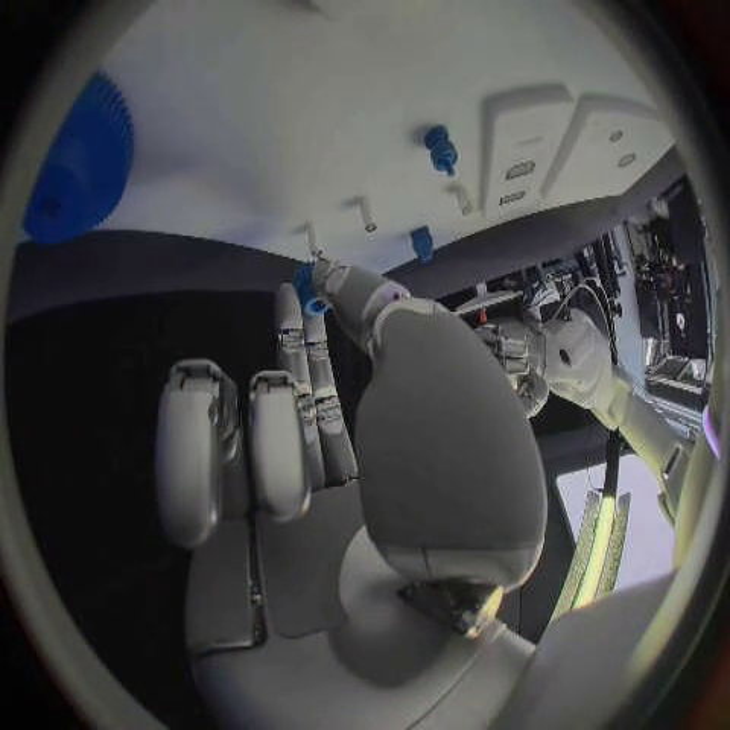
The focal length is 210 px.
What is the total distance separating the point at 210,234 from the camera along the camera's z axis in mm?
99

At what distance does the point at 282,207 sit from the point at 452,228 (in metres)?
0.177

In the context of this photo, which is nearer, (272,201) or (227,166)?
(227,166)

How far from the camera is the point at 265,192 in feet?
0.296

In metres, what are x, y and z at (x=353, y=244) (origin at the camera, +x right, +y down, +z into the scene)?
(-0.007, -0.090, 0.180)

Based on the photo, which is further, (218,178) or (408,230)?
(408,230)

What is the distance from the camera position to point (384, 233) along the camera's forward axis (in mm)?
175

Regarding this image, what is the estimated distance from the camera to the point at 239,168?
6.9 centimetres

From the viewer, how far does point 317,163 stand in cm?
8.5

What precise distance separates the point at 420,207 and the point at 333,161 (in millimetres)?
88

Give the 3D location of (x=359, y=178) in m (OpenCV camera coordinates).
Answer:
(-0.001, -0.089, 0.104)

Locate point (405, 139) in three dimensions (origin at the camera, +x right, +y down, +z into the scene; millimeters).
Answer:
(23, -94, 81)

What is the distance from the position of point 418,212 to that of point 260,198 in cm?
12.5

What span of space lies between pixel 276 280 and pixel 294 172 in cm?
14.1

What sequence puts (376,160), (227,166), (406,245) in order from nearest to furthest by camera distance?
(227,166) < (376,160) < (406,245)

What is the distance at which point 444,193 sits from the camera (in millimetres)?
132

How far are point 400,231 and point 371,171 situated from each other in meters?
0.086

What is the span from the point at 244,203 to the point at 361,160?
67mm

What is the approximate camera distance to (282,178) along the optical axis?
8.6 centimetres

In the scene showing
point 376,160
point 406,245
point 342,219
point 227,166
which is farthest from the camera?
point 406,245

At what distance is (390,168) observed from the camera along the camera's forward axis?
0.100 metres

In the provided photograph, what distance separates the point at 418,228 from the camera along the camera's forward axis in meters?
0.179

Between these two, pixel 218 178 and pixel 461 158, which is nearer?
pixel 218 178
